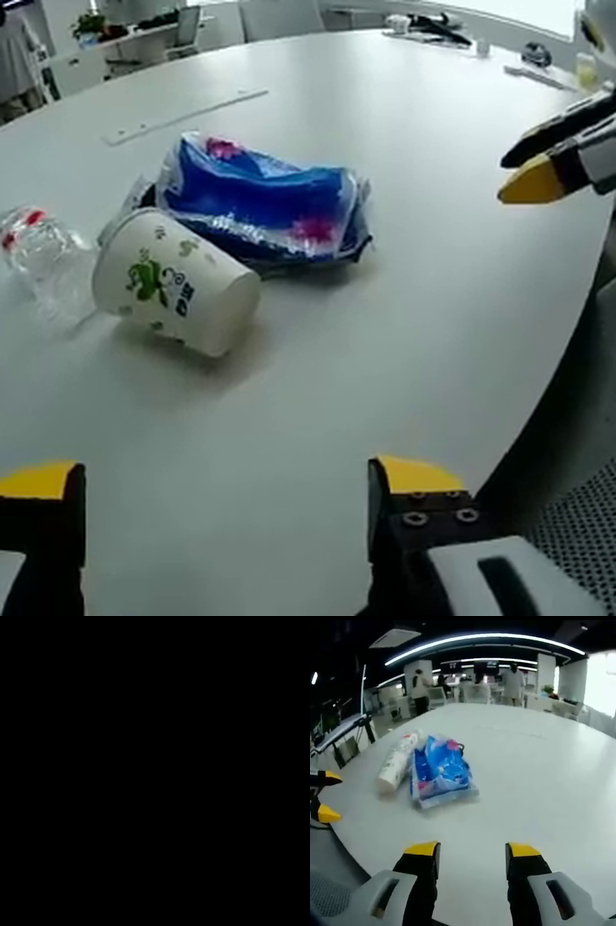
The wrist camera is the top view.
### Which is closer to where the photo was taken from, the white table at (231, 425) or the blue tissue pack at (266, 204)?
the white table

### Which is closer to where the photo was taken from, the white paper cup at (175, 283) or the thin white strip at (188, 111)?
the white paper cup

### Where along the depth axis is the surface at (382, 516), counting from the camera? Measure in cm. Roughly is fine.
9 cm

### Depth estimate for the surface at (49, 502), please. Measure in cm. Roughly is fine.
7 cm

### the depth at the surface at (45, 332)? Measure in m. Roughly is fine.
0.23 m

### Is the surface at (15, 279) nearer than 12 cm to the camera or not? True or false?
false

